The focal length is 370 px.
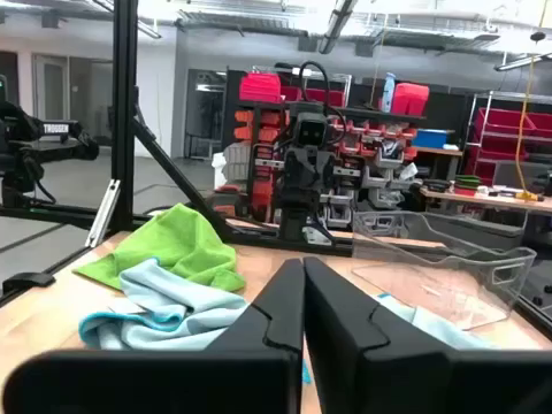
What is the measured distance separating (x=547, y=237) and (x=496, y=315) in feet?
9.10

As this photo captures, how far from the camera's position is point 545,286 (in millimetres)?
2896

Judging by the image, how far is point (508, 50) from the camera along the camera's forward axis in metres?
4.87

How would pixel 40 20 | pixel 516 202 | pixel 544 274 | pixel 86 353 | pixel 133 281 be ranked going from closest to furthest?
1. pixel 86 353
2. pixel 133 281
3. pixel 516 202
4. pixel 544 274
5. pixel 40 20

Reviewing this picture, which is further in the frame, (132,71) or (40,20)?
(40,20)

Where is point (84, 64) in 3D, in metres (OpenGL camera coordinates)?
(-2.557, 1.892, -4.863)

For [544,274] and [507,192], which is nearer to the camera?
[507,192]

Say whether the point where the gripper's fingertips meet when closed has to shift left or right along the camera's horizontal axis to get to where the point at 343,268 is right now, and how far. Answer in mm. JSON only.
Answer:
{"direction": "right", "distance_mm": 117}

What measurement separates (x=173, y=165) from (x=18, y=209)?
1.165 feet

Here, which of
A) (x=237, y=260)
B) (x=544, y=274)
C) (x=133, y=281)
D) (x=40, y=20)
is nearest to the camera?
(x=133, y=281)

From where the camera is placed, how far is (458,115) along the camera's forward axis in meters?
4.48

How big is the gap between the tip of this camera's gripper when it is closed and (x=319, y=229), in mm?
693

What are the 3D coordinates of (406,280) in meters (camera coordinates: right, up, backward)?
(0.210, -0.118, -0.607)

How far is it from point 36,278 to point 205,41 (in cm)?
515.3

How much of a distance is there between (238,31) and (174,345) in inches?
208.33

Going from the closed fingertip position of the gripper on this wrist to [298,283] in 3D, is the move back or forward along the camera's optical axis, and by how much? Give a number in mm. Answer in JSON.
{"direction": "back", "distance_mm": 23}

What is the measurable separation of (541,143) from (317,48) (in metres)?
2.88

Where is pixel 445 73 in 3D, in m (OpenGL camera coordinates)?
(2.263, 1.792, -5.048)

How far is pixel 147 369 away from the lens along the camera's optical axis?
0.113ft

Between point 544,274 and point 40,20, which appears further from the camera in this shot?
point 40,20

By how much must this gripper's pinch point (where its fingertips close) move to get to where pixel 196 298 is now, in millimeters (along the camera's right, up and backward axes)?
(-104, -91, -338)

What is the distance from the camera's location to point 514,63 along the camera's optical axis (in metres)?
4.94

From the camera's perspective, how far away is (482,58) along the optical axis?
5.01 m

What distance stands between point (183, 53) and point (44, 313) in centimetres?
523.4

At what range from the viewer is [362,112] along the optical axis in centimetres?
236.3

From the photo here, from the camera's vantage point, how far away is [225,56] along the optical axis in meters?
5.08

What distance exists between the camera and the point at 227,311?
17.23 inches
